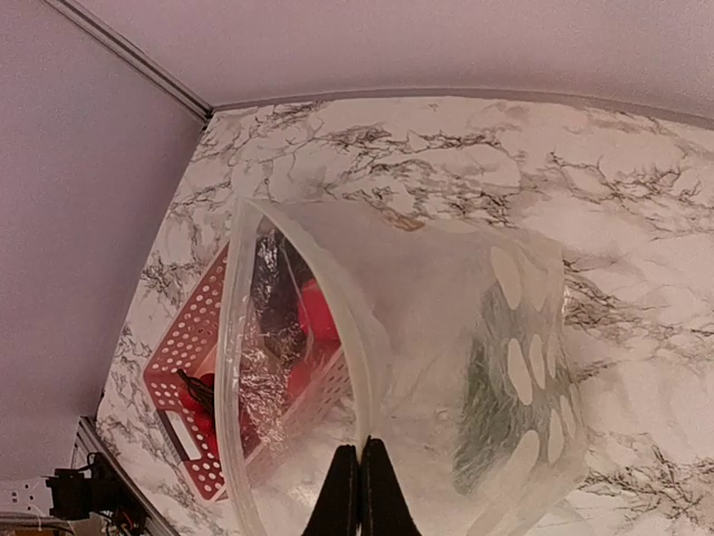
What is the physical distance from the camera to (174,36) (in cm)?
54.1

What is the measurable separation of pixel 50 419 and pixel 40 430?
0.118 ft

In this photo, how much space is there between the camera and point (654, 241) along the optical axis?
0.937 feet

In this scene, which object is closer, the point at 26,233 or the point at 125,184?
the point at 26,233

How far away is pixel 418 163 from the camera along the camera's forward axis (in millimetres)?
443

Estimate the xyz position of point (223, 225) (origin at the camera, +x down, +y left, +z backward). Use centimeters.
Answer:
(-6.3, 19.6, -58.4)

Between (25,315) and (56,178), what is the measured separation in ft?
0.86

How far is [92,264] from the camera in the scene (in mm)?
650

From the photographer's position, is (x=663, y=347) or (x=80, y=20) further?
(x=80, y=20)

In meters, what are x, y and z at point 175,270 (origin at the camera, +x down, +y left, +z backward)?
(0.010, 0.294, -0.614)

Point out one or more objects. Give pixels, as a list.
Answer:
- whitish zipper strip (356, 363)

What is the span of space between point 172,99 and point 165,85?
0.04 metres

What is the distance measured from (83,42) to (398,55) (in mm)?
594

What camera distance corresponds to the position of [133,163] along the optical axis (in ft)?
2.25

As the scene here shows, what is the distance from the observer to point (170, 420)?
41.7 cm

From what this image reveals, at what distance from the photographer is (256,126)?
2.070 feet

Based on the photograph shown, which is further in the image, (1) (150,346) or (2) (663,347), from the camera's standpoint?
(1) (150,346)

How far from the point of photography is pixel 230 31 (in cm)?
49.8
